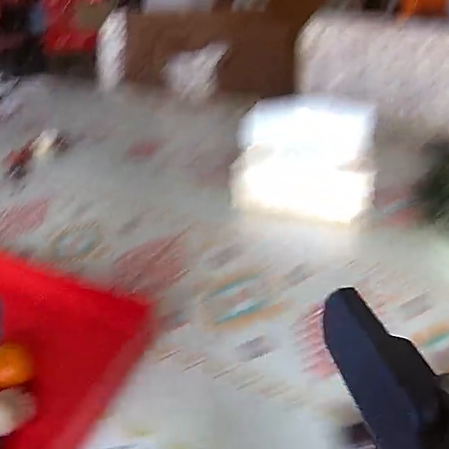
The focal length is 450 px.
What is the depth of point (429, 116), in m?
0.795
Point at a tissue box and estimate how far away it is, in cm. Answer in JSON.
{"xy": [326, 129], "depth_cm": 44.0}
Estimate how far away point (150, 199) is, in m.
0.507
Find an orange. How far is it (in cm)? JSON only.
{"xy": [12, 368], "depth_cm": 27.5}
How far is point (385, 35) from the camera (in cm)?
79.6
